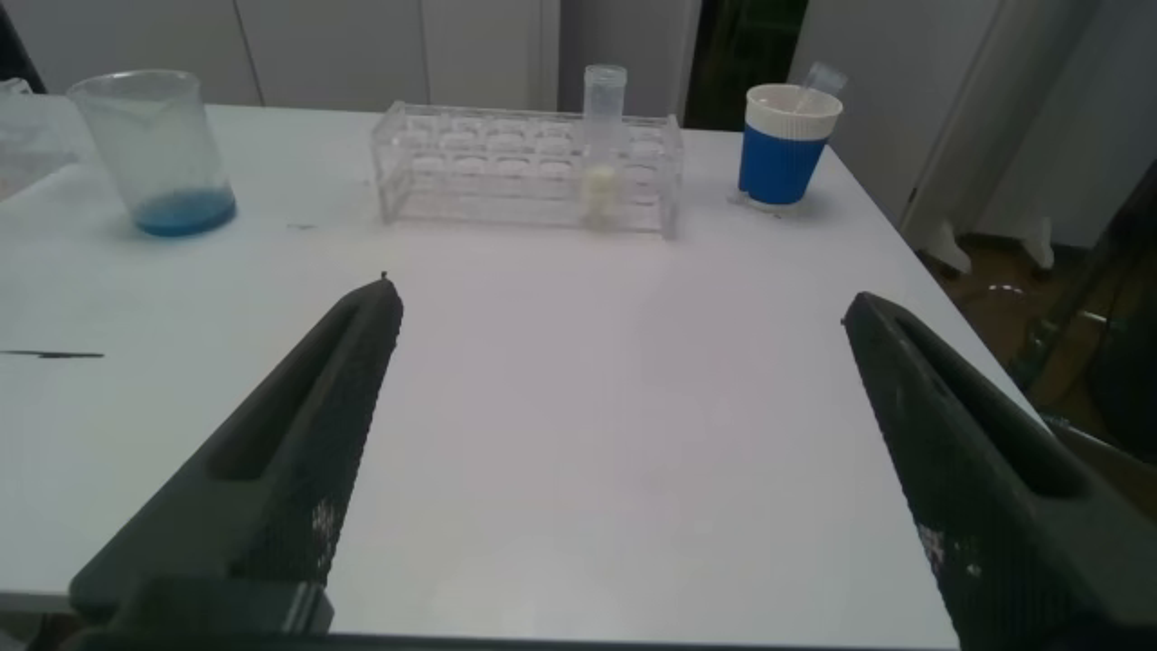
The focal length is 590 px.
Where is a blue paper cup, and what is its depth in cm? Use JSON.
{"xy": [785, 134], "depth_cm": 47.1}
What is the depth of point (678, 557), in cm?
26.5
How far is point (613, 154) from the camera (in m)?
0.47
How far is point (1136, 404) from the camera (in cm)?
119.9
